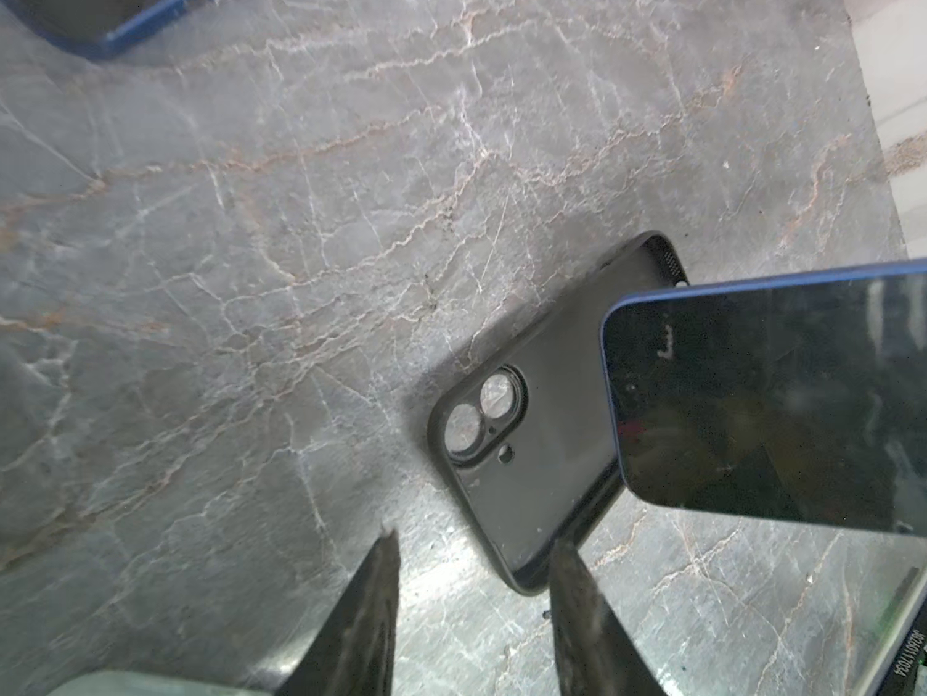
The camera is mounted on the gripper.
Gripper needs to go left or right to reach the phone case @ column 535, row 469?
The answer is right.
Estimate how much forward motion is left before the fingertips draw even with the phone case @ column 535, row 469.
Still 2.2 in.
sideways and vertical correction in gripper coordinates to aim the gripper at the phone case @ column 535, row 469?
It's 1.0 in right and 1.2 in down.
